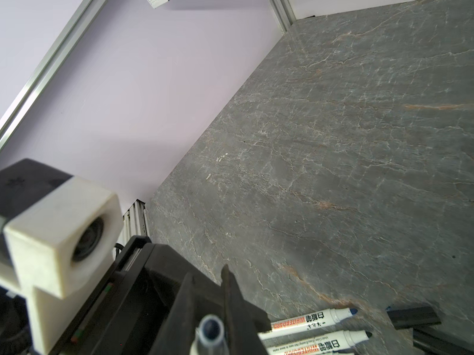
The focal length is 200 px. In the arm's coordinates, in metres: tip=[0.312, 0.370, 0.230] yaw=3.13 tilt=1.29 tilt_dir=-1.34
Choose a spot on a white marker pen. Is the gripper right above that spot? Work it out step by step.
White marker pen: pixel (328, 317)
Where the gripper would land: (333, 326)
Error right in the image ≈ -0.002 m
Error up in the image ≈ 0.007 m
Image right, in the arm's axes = (cos(yaw), sin(yaw)) = (cos(3.13), sin(3.13)) = (-1.000, 0.012)
Image up, in the arm's axes = (-sin(yaw), cos(yaw)) = (-0.012, -1.000)
Move = error right × image right + error up × image up = -0.002 × (-1.000, 0.012) + 0.007 × (-0.012, -1.000) = (0.002, -0.007) m
Target = tip + move = (0.312, 0.370) + (0.002, -0.007) = (0.314, 0.363) m
Distance to move = √(0.002² + (-0.007)²) = 0.007 m
Lined up (within 0.02 m)? 0.007 < 0.02, so yes
